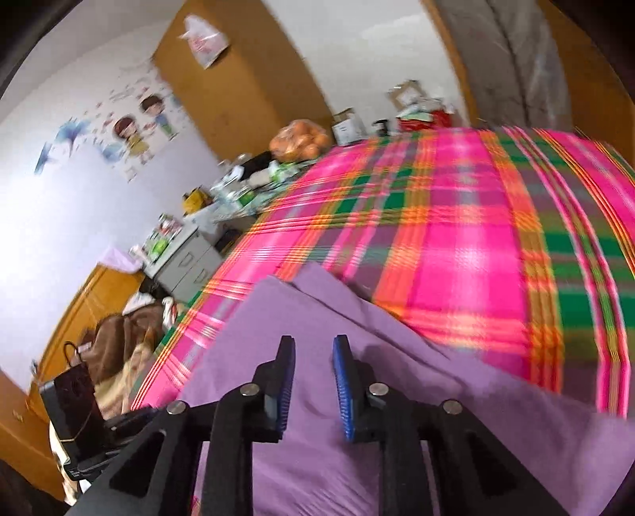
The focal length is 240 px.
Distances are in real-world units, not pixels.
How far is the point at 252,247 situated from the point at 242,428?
34.4 centimetres

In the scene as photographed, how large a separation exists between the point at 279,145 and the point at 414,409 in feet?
4.131

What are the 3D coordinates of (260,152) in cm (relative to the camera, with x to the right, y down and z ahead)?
(-36.3, -83.8, 143.5)

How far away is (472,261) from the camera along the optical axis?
0.176 meters

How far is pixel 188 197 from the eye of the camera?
1436 mm

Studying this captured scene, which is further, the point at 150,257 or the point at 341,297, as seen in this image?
the point at 150,257

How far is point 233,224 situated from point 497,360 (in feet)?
6.171

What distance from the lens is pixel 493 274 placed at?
158 millimetres

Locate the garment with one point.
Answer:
(318, 457)

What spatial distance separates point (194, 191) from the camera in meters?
1.428

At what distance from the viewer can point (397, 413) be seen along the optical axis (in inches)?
2.50

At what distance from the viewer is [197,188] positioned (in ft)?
4.771

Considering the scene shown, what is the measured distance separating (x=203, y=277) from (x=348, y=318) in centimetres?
135.9

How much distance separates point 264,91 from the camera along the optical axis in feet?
3.471

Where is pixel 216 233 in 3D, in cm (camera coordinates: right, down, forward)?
(-67.1, -31.5, 155.8)

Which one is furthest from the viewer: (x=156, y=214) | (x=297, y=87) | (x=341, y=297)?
(x=156, y=214)

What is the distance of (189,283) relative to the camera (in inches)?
50.63

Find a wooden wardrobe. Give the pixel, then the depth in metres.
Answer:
(238, 83), 1.033 metres

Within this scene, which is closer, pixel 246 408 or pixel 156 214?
pixel 246 408
